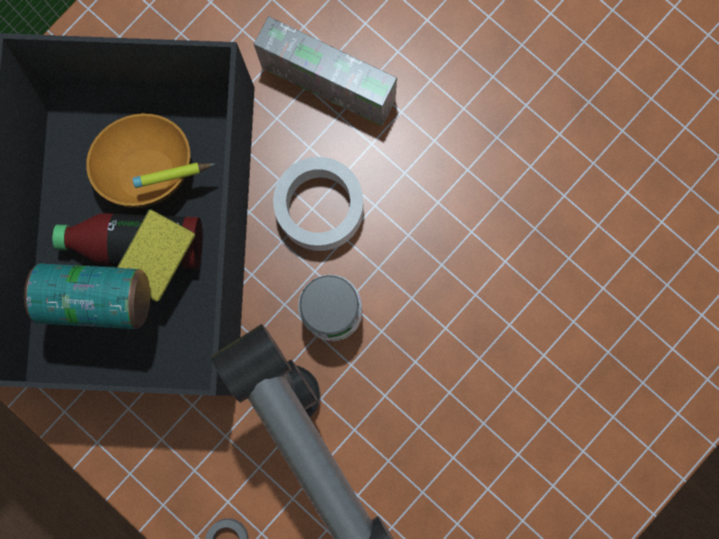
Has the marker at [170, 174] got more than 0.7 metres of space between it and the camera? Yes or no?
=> yes
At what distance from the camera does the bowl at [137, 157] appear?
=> It's about 1.30 metres away.
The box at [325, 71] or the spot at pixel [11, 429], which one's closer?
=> The box at [325, 71] is closer.
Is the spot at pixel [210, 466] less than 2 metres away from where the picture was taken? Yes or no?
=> yes
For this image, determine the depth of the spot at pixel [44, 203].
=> The depth is 1.30 metres.
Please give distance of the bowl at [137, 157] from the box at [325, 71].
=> About 0.26 metres.
